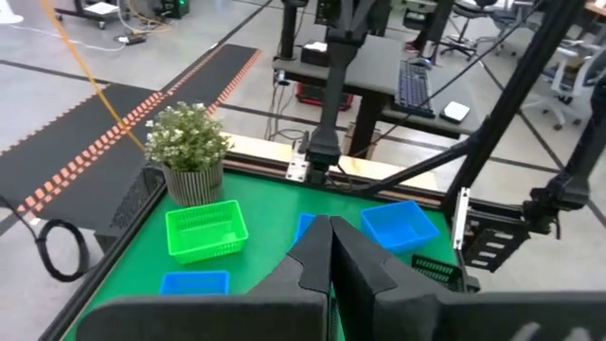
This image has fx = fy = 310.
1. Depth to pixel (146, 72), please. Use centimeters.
282.0
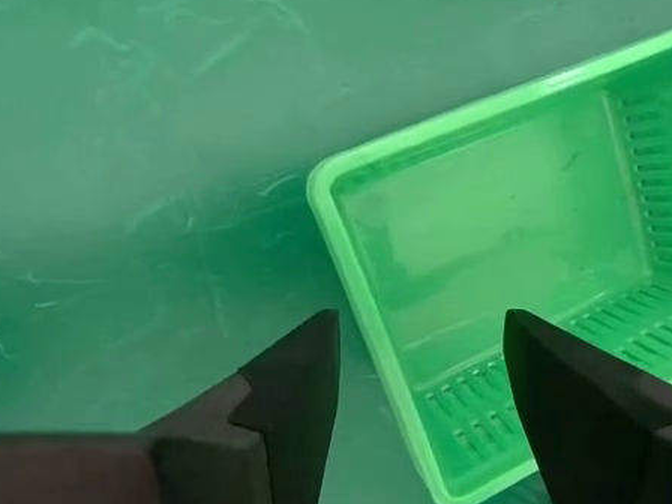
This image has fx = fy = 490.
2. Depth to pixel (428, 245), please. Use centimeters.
19.7
